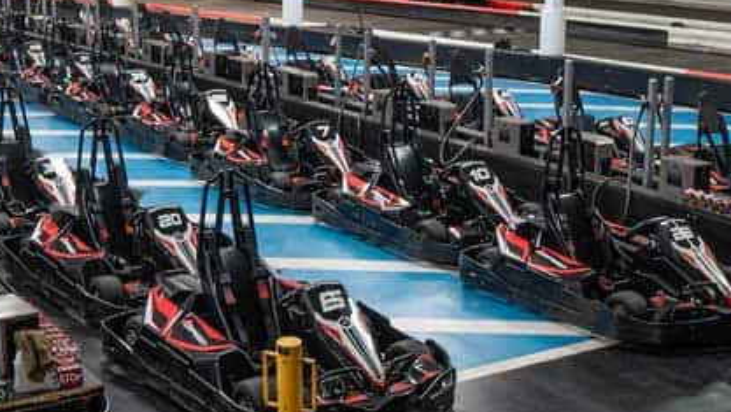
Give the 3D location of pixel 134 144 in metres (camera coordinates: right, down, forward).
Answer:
(-2.49, -0.66, 13.52)

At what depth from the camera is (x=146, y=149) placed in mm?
13256

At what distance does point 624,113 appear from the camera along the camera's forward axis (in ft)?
51.1

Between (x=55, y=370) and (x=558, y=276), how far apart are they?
3.38 metres

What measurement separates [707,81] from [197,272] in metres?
10.5

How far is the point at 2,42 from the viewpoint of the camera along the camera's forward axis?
1868 cm

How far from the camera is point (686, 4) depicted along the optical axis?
26.0m

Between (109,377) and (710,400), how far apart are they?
3184mm

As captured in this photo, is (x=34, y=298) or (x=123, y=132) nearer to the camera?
(x=34, y=298)

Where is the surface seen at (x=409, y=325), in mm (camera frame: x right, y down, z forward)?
(270, 735, 7721)

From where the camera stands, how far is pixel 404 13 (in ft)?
85.0

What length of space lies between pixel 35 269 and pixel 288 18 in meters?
12.3

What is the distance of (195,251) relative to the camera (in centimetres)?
751

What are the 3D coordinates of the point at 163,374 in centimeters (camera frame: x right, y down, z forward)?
(-104, 87, 645)

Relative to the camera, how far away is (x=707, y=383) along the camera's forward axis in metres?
6.71

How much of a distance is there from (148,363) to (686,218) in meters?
4.51

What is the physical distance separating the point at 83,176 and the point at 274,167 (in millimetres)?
3056

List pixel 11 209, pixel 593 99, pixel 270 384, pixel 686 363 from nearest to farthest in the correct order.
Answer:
pixel 270 384
pixel 686 363
pixel 11 209
pixel 593 99

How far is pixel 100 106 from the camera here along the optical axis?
14628 millimetres

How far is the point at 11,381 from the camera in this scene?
5.49m

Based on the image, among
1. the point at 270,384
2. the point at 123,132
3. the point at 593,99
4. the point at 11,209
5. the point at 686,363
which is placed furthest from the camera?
the point at 593,99

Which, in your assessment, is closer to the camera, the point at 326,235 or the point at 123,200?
the point at 123,200
